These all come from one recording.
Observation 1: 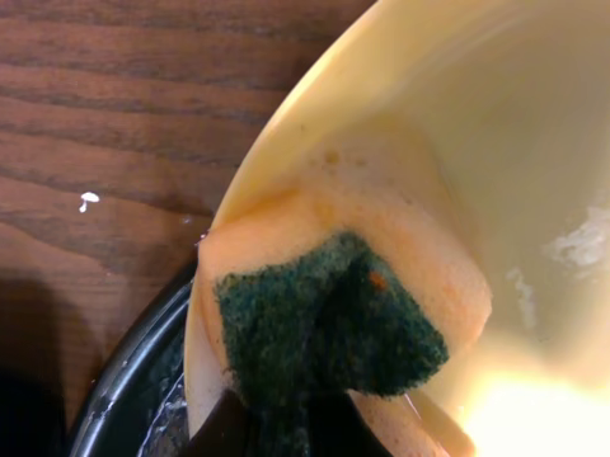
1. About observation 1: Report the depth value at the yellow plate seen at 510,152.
Approximately 93 mm.
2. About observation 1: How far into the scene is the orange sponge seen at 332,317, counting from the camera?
Roughly 80 mm from the viewpoint.
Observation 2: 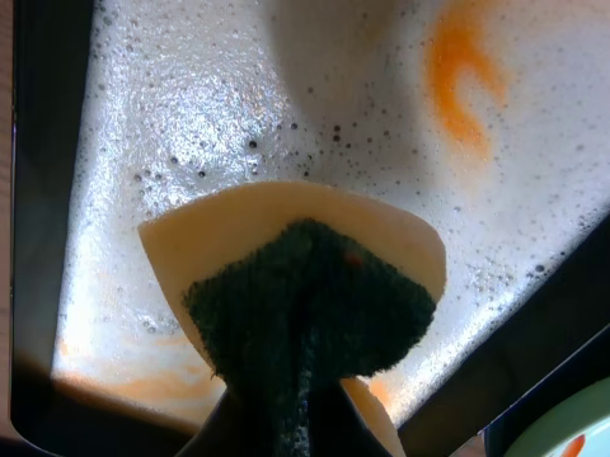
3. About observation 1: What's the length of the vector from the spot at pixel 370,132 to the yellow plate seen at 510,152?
Around 31 mm.
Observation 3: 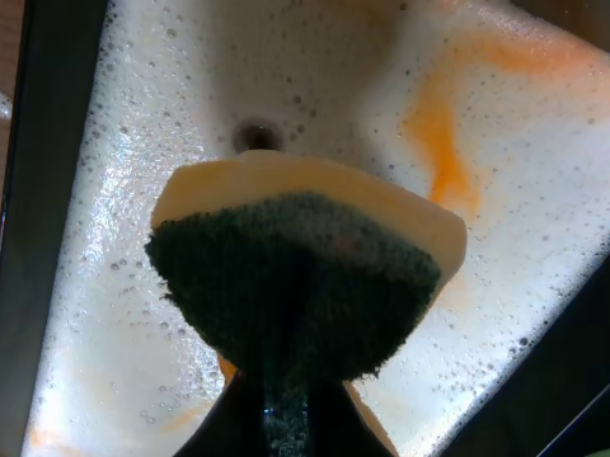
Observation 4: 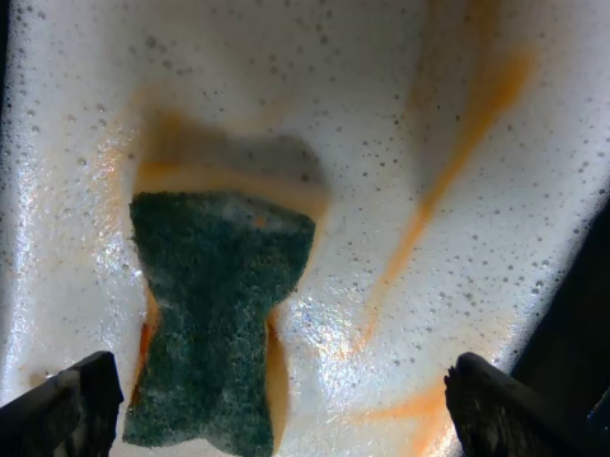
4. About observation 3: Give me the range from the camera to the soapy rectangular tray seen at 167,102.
The soapy rectangular tray seen at 167,102 sits about 119 mm away.
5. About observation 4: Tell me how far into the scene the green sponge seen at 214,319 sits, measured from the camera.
The depth is 116 mm.
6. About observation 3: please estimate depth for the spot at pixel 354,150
Roughly 130 mm.
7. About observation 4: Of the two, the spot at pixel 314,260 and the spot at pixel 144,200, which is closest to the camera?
That's the spot at pixel 144,200.
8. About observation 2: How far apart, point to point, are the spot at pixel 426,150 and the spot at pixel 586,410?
Estimated: 133 mm.
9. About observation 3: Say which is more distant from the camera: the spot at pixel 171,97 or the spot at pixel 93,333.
The spot at pixel 93,333.
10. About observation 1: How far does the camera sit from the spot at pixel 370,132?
Maybe 89 mm.
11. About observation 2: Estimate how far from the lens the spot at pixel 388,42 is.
Roughly 119 mm from the viewpoint.
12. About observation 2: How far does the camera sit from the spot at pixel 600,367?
Looks like 187 mm.
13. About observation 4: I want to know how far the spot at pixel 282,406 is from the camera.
Depth: 153 mm.
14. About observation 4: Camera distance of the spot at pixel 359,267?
Roughly 137 mm from the viewpoint.
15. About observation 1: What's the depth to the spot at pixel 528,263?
Estimated at 97 mm.
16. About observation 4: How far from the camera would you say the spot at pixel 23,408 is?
That's 64 mm.
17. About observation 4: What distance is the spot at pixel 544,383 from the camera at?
It's 147 mm away.
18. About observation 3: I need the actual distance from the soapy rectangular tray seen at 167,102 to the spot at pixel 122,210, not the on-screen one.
~40 mm
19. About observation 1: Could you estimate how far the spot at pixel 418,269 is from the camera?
85 mm or so.
